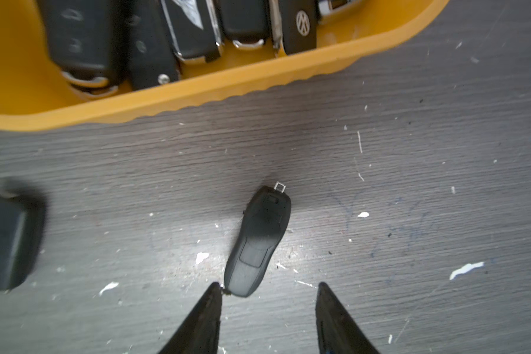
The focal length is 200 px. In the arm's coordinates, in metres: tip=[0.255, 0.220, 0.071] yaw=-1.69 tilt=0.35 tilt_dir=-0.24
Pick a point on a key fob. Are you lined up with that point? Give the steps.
Key fob: pixel (299, 28)
Where the gripper would land: (273, 249)
Offset right in the picture ≈ 0.015 m
Offset up in the picture ≈ 0.131 m
Picture right, in the arm's axes = (cos(yaw), sin(yaw)) = (cos(-1.69), sin(-1.69)) = (-0.119, -0.993)
Picture up, in the arm's axes = (-sin(yaw), cos(yaw)) = (0.993, -0.119)
Move = offset right × picture right + offset up × picture up = 0.015 × (-0.119, -0.993) + 0.131 × (0.993, -0.119) = (0.128, -0.030) m
Goal = tip + move = (0.255, 0.220) + (0.128, -0.030) = (0.383, 0.190) m
Length of the move = √(0.128² + (-0.030)²) = 0.131 m
Lined up (within 0.02 m)? 0.131 ≥ 0.02, so no
